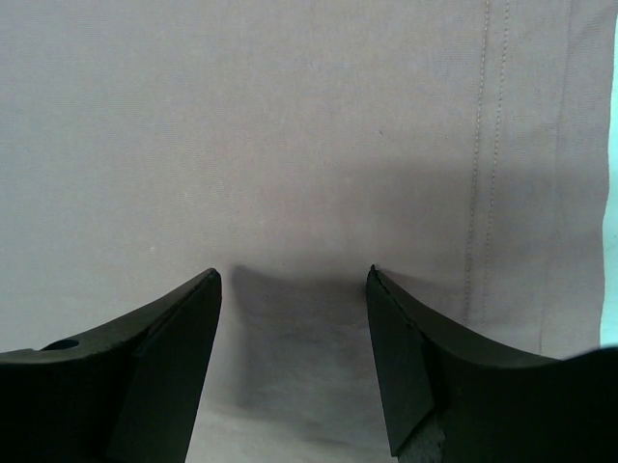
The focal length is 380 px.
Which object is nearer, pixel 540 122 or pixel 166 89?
pixel 540 122

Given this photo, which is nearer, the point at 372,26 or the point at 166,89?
the point at 372,26

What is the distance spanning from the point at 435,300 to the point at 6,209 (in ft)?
0.671

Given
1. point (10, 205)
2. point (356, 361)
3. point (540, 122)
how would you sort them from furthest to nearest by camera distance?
point (10, 205) → point (356, 361) → point (540, 122)

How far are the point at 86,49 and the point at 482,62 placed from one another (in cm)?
16.2

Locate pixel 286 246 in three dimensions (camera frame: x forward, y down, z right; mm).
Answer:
(156, 4, -9)

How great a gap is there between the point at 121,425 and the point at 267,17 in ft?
0.469

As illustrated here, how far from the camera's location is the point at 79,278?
7.08 inches

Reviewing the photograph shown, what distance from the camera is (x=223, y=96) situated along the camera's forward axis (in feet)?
0.501

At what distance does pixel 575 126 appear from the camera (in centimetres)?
12.8

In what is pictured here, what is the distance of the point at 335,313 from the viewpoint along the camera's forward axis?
0.155m

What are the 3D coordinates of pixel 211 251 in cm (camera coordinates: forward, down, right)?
(16.3, 0.6, -4.2)

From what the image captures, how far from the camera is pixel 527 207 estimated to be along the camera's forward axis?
0.442 ft

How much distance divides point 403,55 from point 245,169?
2.90 inches

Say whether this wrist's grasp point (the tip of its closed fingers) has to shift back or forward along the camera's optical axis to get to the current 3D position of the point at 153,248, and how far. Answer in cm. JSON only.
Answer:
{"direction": "forward", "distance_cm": 2.0}

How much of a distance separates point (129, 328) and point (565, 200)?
143mm

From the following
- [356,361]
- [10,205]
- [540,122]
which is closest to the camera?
[540,122]

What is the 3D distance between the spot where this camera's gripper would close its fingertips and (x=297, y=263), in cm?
0.9

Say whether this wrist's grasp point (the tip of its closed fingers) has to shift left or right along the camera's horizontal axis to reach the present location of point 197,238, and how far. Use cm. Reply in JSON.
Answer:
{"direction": "left", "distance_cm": 4.2}

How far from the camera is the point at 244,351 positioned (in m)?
0.166

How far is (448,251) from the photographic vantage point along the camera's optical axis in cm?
14.3

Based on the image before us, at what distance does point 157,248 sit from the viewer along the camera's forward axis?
169 mm

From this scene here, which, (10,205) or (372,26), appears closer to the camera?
(372,26)

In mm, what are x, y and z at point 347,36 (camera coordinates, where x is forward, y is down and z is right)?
(140, -75, 14)

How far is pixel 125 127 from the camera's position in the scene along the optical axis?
16.4 cm

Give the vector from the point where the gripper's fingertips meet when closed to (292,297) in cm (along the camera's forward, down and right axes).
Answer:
(0.9, 0.9, -0.1)

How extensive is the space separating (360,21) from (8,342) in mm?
228
